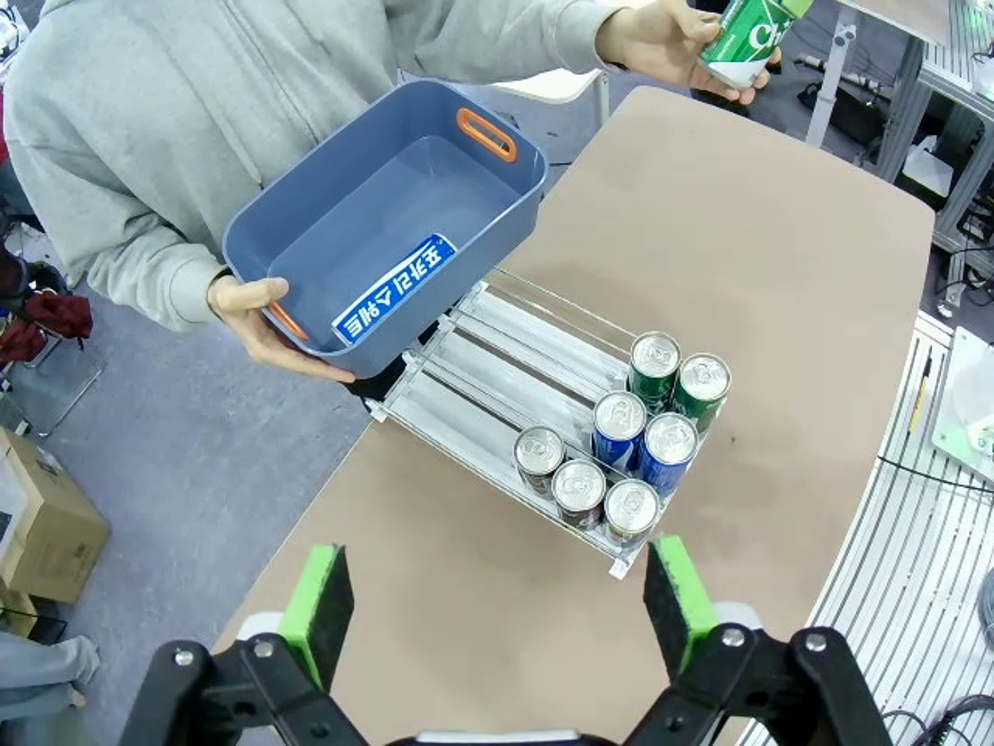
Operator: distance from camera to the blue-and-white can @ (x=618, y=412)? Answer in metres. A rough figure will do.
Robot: Seen from the camera, the blue-and-white can @ (x=618, y=412) lies at a depth of 0.53m.
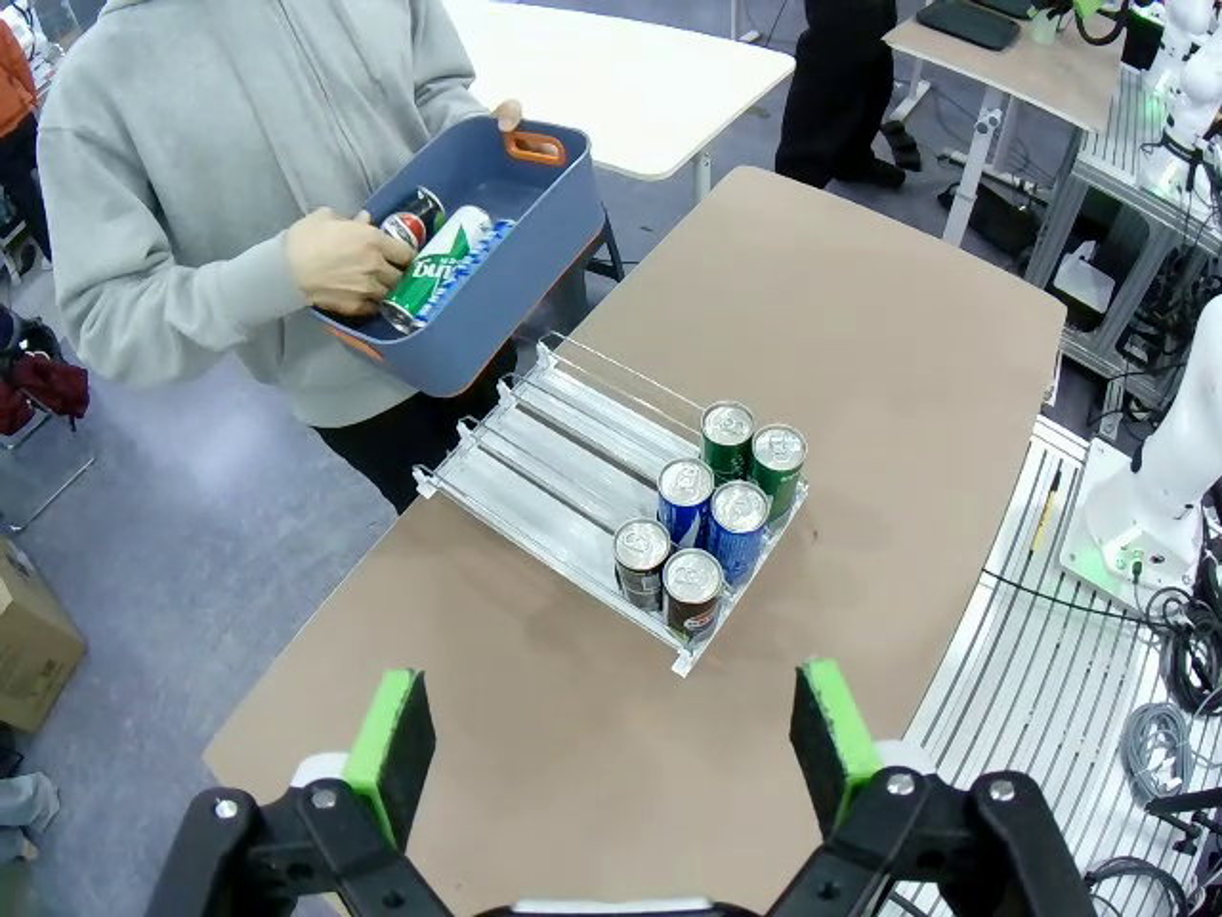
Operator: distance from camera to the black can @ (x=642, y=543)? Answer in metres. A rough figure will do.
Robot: Seen from the camera, the black can @ (x=642, y=543) lies at a depth of 0.61m.
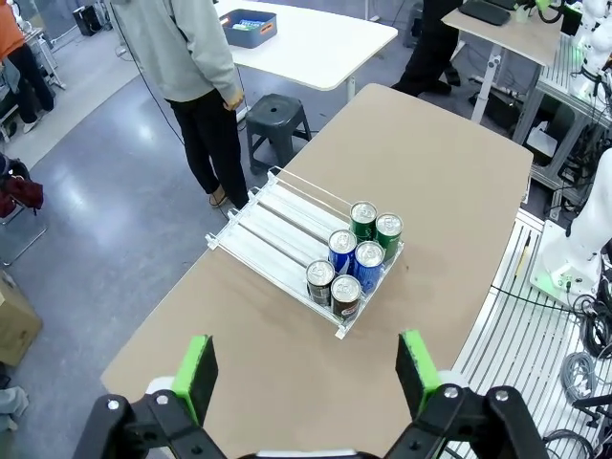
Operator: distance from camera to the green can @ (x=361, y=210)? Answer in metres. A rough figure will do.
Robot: Seen from the camera, the green can @ (x=361, y=210) lies at a depth of 0.65m.
